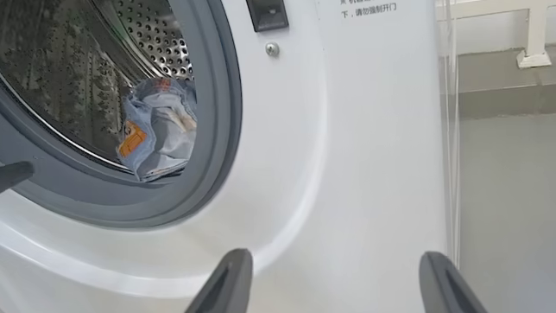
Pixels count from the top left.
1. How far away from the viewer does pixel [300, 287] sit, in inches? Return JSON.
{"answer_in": 13.7}
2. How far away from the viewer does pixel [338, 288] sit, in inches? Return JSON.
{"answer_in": 13.1}
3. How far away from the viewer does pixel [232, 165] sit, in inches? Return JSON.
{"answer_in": 13.0}
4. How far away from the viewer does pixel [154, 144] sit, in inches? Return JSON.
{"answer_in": 18.3}
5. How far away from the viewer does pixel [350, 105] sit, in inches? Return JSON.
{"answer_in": 9.8}
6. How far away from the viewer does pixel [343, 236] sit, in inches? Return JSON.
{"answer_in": 12.0}
